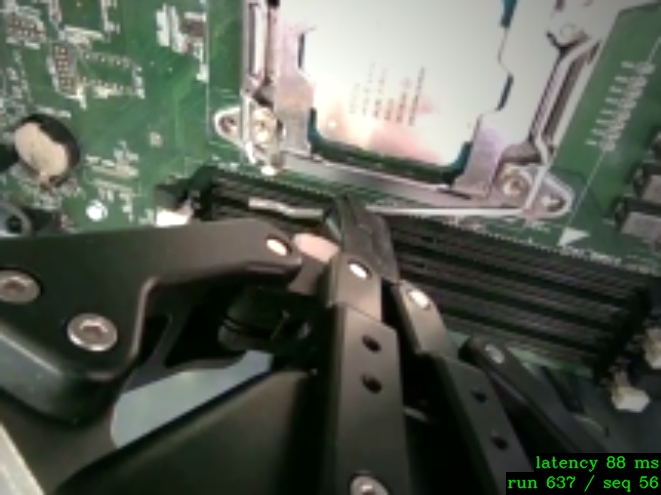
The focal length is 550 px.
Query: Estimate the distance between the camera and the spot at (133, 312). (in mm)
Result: 79
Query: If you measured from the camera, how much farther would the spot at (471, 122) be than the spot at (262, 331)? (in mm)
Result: 22
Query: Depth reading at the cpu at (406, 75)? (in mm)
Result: 133
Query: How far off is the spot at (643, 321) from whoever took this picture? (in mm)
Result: 151
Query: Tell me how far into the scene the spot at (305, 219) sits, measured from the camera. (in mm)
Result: 170
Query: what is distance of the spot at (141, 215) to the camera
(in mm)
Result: 191
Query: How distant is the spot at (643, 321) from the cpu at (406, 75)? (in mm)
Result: 94
